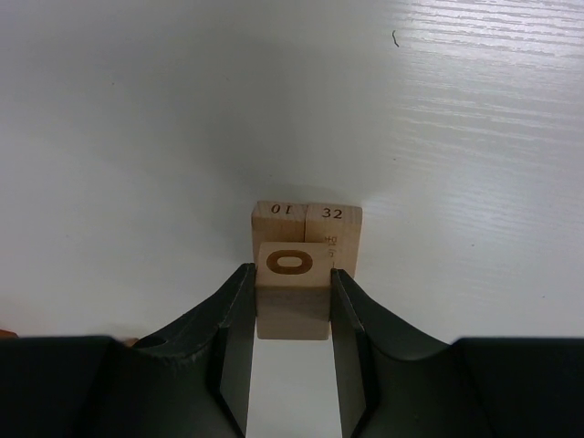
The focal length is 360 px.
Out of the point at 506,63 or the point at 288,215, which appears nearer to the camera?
the point at 506,63

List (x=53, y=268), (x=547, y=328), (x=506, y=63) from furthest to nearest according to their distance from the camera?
(x=53, y=268)
(x=547, y=328)
(x=506, y=63)

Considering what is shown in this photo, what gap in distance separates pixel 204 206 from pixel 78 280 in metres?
0.11

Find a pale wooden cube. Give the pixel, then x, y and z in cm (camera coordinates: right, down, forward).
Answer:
(292, 290), at (-0.2, 2.5, 13.4)

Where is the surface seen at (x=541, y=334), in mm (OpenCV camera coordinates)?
(132, 60, 193)

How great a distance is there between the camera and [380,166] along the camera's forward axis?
15.3 cm

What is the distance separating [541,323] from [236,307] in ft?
0.57

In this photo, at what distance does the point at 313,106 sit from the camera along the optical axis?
0.470 ft

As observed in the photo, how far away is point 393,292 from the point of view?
0.19m

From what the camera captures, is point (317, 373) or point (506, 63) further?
point (317, 373)

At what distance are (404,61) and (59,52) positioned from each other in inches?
5.42

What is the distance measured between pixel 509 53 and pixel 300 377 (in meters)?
0.22

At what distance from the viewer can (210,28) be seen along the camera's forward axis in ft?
0.43

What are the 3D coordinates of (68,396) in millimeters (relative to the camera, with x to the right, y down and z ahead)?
(-20, 15, 31)

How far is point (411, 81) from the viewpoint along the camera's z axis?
13.3 cm

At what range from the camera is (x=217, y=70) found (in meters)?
0.14

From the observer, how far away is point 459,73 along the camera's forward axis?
129 millimetres

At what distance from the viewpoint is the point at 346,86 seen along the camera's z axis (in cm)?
13.7
